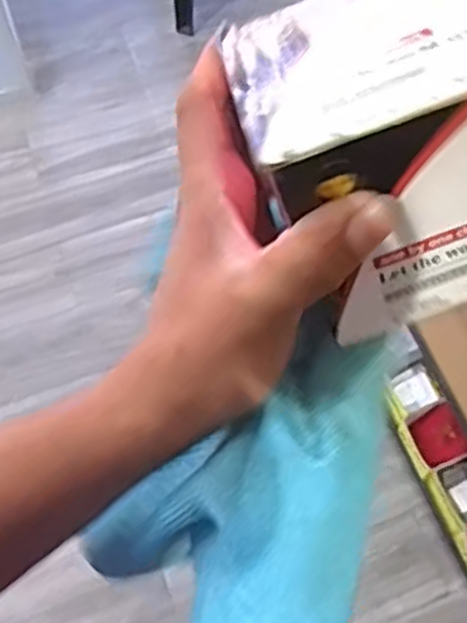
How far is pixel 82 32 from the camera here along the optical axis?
6.141 feet

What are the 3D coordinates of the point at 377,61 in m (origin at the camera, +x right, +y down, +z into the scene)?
(0.049, -0.084, 0.248)

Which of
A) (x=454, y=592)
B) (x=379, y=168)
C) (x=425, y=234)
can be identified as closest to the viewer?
(x=379, y=168)

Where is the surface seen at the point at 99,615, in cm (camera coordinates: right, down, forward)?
(-22.1, 50.8, 133.8)

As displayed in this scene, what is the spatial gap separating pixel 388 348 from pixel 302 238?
0.075m

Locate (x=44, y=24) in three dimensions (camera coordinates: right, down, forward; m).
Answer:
(-0.466, -0.713, 1.891)

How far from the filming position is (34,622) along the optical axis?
1.345 metres

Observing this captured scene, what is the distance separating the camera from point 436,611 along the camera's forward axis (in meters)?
1.317

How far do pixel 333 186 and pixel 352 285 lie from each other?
47mm

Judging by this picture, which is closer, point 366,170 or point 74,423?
point 366,170

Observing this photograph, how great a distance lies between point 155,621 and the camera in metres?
1.320

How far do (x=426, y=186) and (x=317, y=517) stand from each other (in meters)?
0.128

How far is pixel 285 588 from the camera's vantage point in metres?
0.290

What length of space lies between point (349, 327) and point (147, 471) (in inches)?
4.37

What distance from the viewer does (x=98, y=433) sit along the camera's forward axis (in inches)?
11.99

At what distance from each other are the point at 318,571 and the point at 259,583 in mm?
22

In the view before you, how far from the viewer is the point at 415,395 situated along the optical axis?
1.282 meters

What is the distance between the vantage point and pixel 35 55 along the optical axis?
6.000 feet

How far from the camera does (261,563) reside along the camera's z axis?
288mm

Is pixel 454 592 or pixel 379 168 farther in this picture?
pixel 454 592

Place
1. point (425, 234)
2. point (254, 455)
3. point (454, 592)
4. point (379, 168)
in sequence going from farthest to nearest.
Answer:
1. point (454, 592)
2. point (254, 455)
3. point (425, 234)
4. point (379, 168)

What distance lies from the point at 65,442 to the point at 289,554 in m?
0.098

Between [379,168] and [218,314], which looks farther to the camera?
[218,314]
